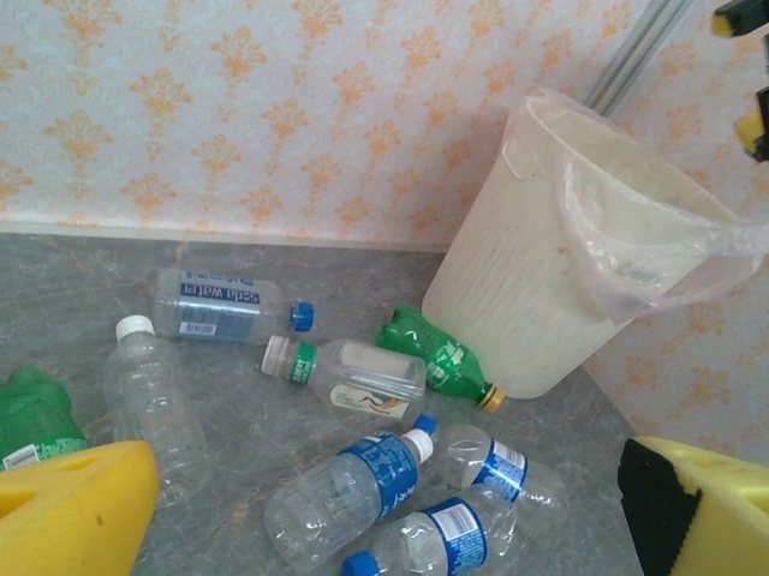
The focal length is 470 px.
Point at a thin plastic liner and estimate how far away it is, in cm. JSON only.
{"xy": [639, 219], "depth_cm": 42.1}
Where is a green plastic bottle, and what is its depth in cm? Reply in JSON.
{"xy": [39, 429], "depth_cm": 30.7}
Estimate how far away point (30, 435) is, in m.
0.302
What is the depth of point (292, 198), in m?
0.663
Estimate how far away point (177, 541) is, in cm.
34.3
